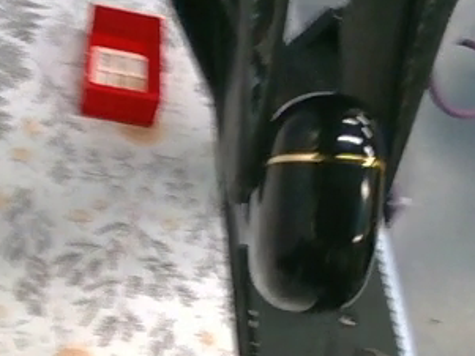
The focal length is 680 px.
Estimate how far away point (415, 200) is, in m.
0.594
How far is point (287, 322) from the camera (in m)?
0.504
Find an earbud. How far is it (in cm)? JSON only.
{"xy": [317, 200], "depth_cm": 12.3}
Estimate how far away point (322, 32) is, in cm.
44.3
